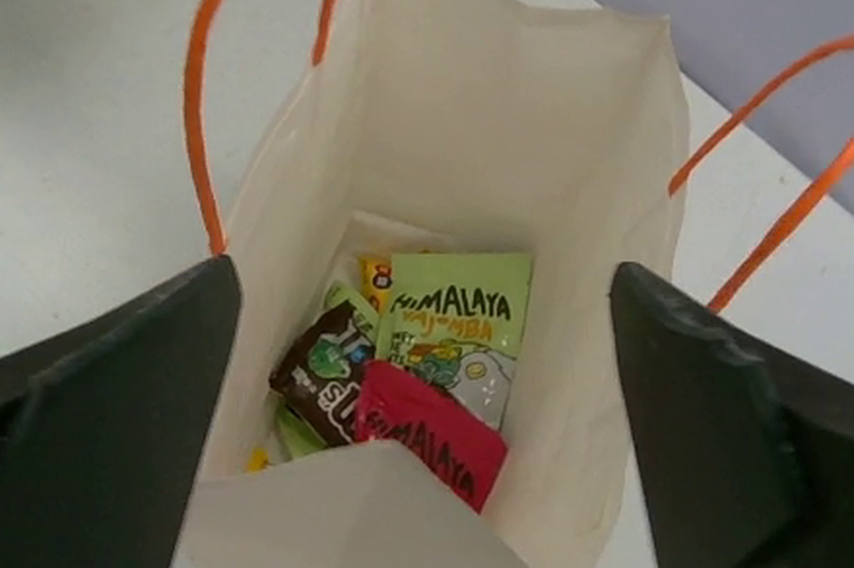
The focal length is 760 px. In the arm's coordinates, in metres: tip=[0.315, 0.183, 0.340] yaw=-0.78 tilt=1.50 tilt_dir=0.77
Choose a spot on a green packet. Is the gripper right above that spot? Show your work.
Green packet: at (451, 324)
Spot straight below the gripper: (308, 558)
Error right in the picture ≈ 0.062 m
Error up in the picture ≈ 0.112 m
Picture right, in the arm's axes = (cos(yaw), sin(yaw)) = (cos(-0.78), sin(-0.78)) = (0.711, -0.703)
Picture up, in the arm's axes = (-sin(yaw), cos(yaw)) = (0.703, 0.711)
Move = error right * picture right + error up * picture up = 0.062 * (0.711, -0.703) + 0.112 * (0.703, 0.711) = (0.123, 0.036) m
Goal = tip + move = (0.315, 0.183) + (0.123, 0.036) = (0.438, 0.219) m
Distance to move = sqrt(0.123^2 + 0.036^2) = 0.128 m
Lined up (within 0.02 m)? 0.128 >= 0.02, so no
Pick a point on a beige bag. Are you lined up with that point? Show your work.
Beige bag: at (468, 115)
Spot straight below the gripper: (308, 558)
Error right in the picture ≈ 0.042 m
Error up in the picture ≈ 0.157 m
Picture right, in the arm's axes = (cos(yaw), sin(yaw)) = (cos(-0.78), sin(-0.78)) = (0.711, -0.703)
Picture up, in the arm's axes = (-sin(yaw), cos(yaw)) = (0.703, 0.711)
Move = error right * picture right + error up * picture up = 0.042 * (0.711, -0.703) + 0.157 * (0.703, 0.711) = (0.140, 0.082) m
Goal = tip + move = (0.315, 0.183) + (0.140, 0.082) = (0.455, 0.265) m
Distance to move = sqrt(0.140^2 + 0.082^2) = 0.162 m
Lined up (within 0.02 m)? 0.162 >= 0.02, so no
